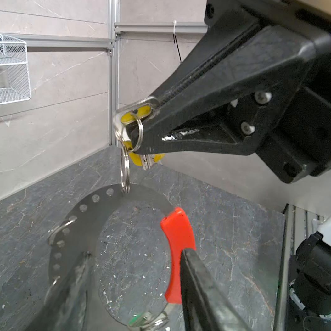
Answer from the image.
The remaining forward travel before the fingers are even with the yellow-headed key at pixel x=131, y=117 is 0.03m.
